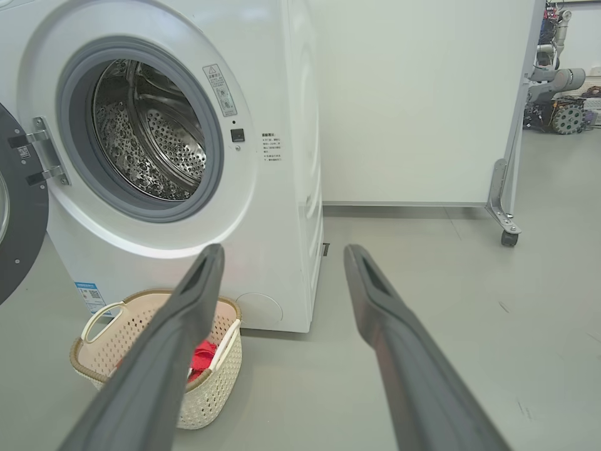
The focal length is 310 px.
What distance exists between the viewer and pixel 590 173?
5.317 feet

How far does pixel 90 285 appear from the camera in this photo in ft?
2.38

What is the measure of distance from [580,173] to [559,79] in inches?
42.63

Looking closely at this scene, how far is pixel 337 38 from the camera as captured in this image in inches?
39.44

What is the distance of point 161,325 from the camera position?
74mm

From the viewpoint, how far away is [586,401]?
0.56 metres

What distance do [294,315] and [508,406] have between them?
17.28 inches

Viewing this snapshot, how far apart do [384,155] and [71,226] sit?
3.241 ft

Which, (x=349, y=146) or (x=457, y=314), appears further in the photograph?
(x=349, y=146)

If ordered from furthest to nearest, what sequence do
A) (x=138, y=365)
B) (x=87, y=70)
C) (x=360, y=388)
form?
(x=360, y=388)
(x=87, y=70)
(x=138, y=365)

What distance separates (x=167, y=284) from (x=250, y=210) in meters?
0.30

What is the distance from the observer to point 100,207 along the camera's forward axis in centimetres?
63.4

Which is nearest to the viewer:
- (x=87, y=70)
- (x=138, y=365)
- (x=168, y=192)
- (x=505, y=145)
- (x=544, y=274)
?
(x=138, y=365)

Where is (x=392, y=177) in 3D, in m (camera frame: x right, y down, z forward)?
(0.331, -0.177, 1.174)

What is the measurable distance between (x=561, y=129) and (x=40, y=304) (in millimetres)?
3242

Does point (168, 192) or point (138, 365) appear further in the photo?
point (168, 192)

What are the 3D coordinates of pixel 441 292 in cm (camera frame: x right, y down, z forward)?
(38.6, 18.4, 87.5)

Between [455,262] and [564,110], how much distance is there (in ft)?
6.89

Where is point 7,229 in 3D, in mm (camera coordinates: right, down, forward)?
(-536, 5, 498)

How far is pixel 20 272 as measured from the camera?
521 mm

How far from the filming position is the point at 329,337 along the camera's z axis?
737 millimetres

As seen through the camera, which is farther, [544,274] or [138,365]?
[544,274]

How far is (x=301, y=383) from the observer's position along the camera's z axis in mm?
625
